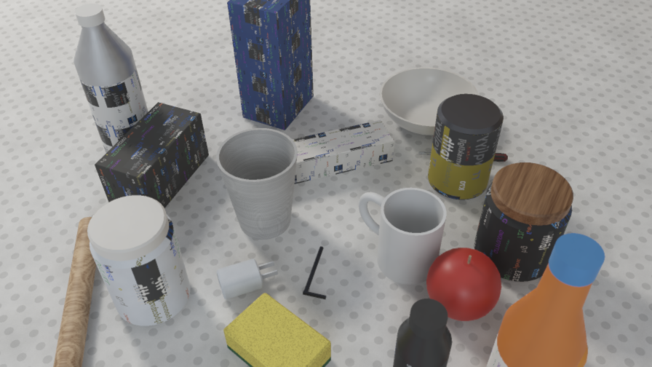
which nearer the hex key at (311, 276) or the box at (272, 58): the hex key
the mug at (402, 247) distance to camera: 60.4 centimeters
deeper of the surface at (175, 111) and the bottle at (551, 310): the surface at (175, 111)
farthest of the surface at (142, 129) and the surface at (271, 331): the surface at (142, 129)
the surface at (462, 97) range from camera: 69.8 centimeters
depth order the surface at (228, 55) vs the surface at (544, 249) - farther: the surface at (228, 55)
